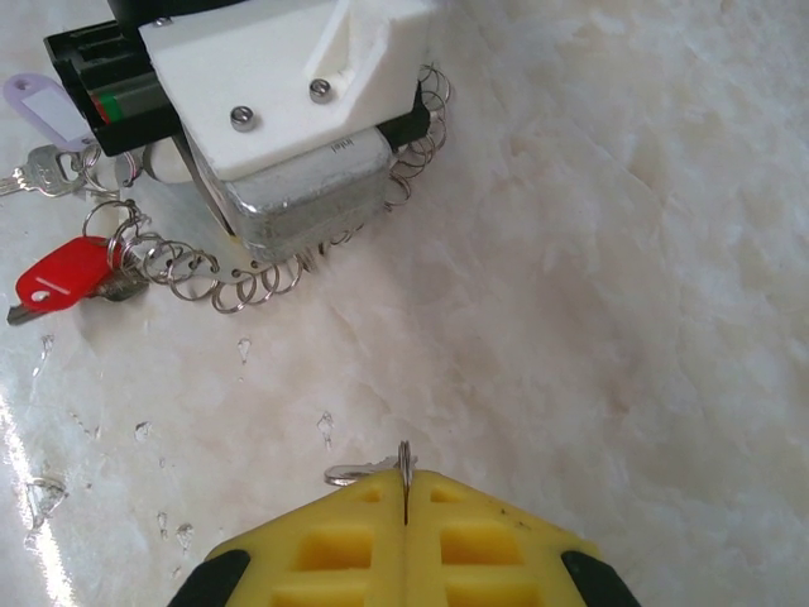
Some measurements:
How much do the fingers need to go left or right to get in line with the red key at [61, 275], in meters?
Something like 0.138 meters to the left.
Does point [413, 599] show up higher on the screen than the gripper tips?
No.
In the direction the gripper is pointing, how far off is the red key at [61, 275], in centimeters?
About 11.6 centimeters.
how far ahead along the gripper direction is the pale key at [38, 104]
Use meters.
Around 0.183 meters to go.
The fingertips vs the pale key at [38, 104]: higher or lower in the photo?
In the photo, the fingertips appear lower than the pale key at [38, 104].
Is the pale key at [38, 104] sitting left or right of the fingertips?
I'd say left.
